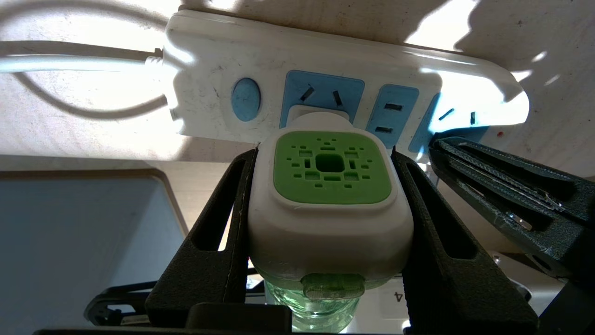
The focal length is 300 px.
[request] Can you estimate how far the spot at pixel (472, 125) is from the spot at pixel (550, 93)? In cm, please.
[reply] 6.3cm
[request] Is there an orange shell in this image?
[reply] no
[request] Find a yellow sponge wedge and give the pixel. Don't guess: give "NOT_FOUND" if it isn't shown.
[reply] NOT_FOUND
[request] Depth estimate for the power strip located at (260, 60), please. In cm, please. Don't guess: give "NOT_FOUND" if it isn't shown.
[reply] 13.3cm
